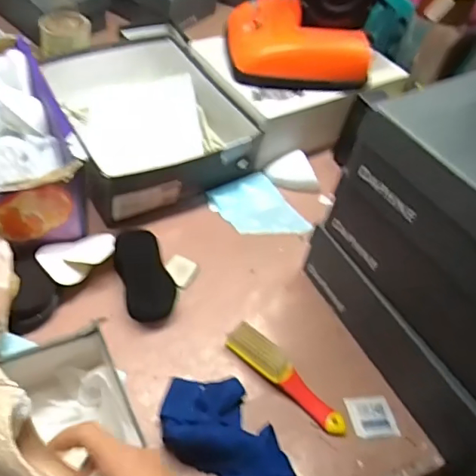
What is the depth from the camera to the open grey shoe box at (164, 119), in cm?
81.7
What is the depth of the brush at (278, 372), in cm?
57.6
